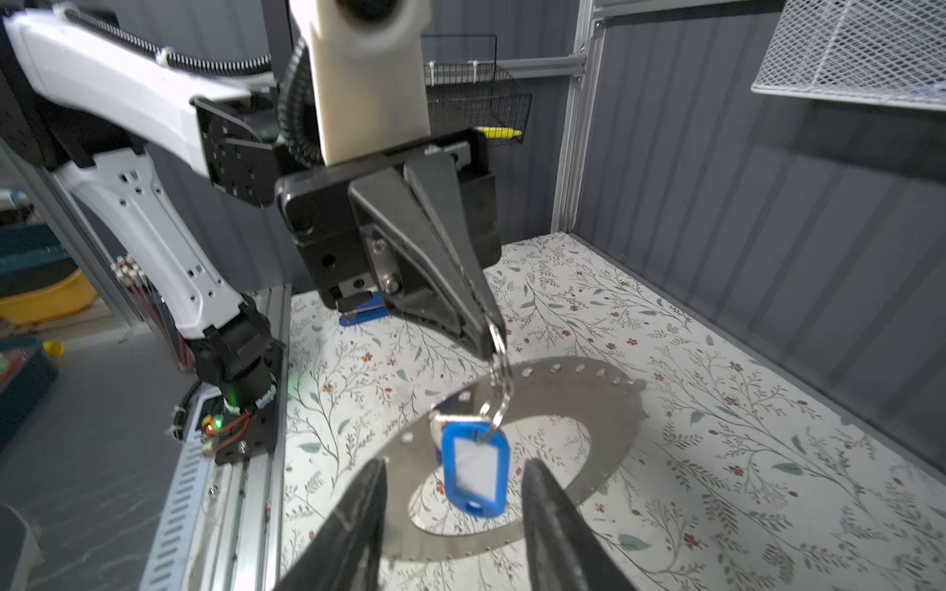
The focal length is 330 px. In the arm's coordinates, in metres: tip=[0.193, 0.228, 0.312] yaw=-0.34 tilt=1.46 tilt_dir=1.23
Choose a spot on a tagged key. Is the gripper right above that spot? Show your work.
Tagged key: at (473, 468)
Going straight down, the gripper lands at: (452, 477)
Offset right in the image ≈ 0.006 m
Offset up in the image ≈ 0.001 m
Image right, in the arm's axes = (cos(yaw), sin(yaw)) = (cos(-0.34), sin(-0.34)) = (0.943, -0.333)
Image up, in the arm's axes = (-sin(yaw), cos(yaw)) = (0.333, 0.943)
Move = offset right * image right + offset up * image up = 0.006 * (0.943, -0.333) + 0.001 * (0.333, 0.943) = (0.006, -0.001) m
Target = tip + move = (0.193, 0.228) + (0.006, -0.001) = (0.199, 0.227) m
Distance to move = sqrt(0.006^2 + (-0.001)^2) = 0.006 m
Lined up (within 0.02 m)? 0.006 < 0.02, so yes
